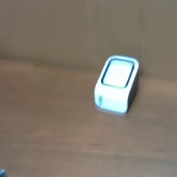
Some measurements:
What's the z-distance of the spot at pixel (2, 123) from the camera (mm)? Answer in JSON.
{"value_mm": 644}
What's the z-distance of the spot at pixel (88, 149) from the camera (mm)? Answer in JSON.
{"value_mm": 529}
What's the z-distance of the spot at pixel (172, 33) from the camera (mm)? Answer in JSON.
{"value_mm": 568}
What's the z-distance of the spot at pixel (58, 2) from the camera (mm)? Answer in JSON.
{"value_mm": 657}
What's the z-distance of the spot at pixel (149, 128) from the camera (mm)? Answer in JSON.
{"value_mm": 539}
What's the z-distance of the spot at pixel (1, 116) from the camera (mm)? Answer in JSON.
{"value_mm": 666}
